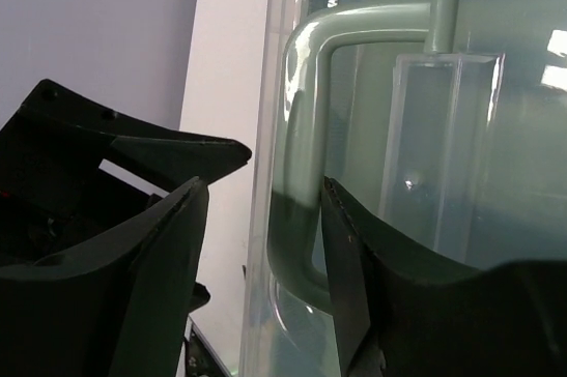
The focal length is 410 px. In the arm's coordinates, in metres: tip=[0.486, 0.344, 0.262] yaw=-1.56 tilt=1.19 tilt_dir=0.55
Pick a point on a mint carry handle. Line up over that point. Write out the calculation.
Mint carry handle: pixel (301, 146)
Going straight down, the gripper lands at: (281, 185)
Gap right in the image ≈ 0.008 m
Gap up in the image ≈ 0.014 m
Image right, in the arm's axes = (cos(yaw), sin(yaw)) = (cos(-1.56), sin(-1.56)) = (0.011, -1.000)
Image up, in the arm's axes = (-sin(yaw), cos(yaw)) = (1.000, 0.011)
Move = gap right × image right + gap up × image up = 0.008 × (0.011, -1.000) + 0.014 × (1.000, 0.011) = (0.014, -0.008) m
New position = tip + move = (0.486, 0.344) + (0.014, -0.008) = (0.500, 0.336) m
Length of the move = √(0.014² + (-0.008)²) = 0.016 m
Lined up before the move (within 0.02 m)? 0.016 < 0.02, so yes
